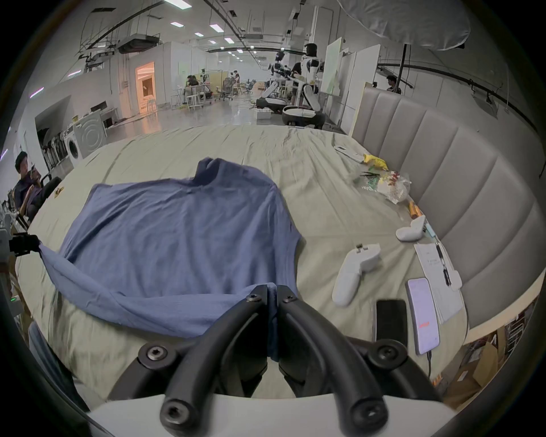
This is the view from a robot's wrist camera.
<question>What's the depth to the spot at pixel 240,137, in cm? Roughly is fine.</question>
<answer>65 centimetres</answer>
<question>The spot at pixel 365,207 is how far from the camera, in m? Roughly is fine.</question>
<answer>0.39 metres</answer>
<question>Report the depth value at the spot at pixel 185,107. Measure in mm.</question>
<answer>4058 millimetres</answer>
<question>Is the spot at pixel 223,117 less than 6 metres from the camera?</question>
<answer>yes</answer>
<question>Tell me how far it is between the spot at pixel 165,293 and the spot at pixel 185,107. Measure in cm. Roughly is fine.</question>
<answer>610 centimetres</answer>
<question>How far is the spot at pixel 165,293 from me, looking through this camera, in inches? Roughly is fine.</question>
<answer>8 inches</answer>
